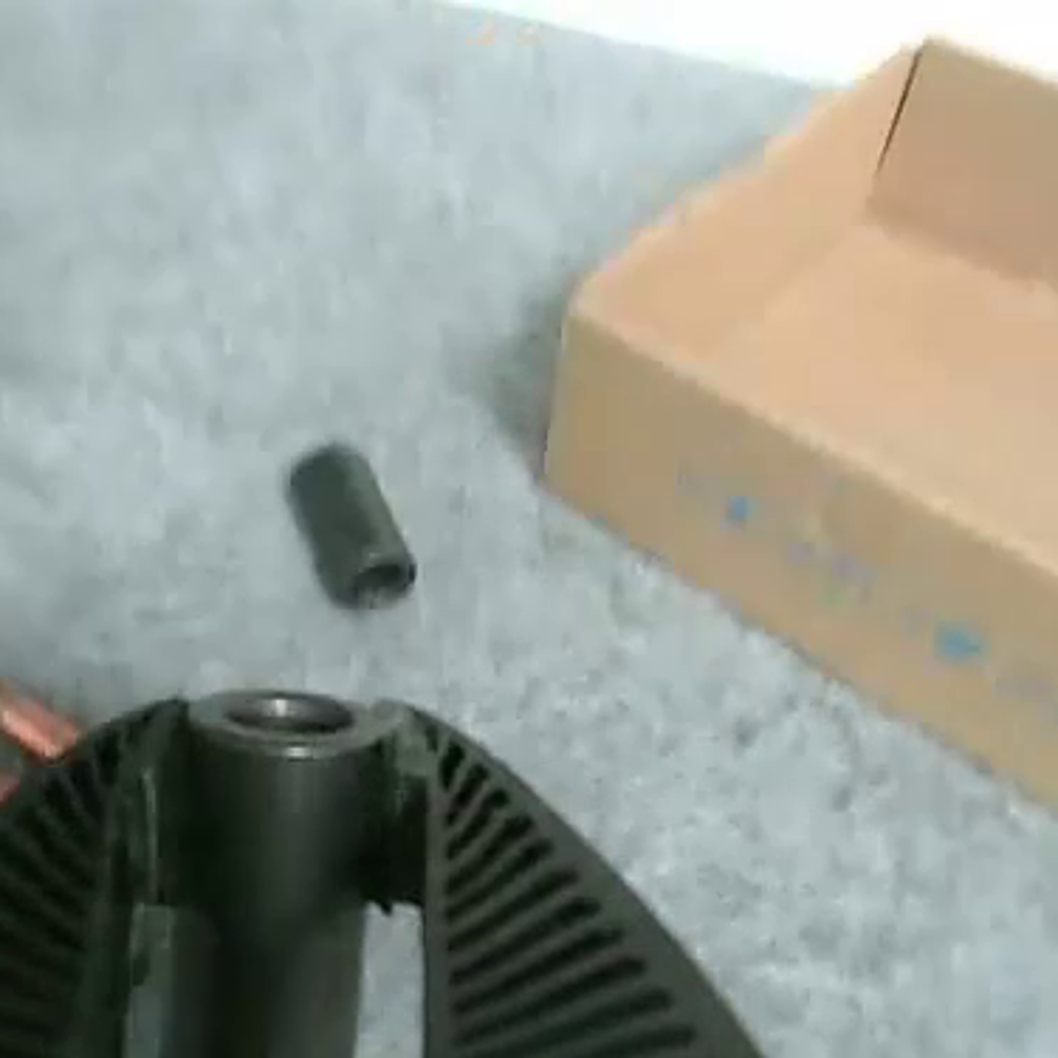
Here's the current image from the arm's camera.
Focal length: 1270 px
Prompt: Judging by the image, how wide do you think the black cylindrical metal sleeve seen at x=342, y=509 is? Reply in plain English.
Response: The black cylindrical metal sleeve seen at x=342, y=509 is roughly 1.7 cm across.

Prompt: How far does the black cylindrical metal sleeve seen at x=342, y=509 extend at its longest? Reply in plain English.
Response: Taking its longest dimension, the black cylindrical metal sleeve seen at x=342, y=509 measures about 3.6 cm.

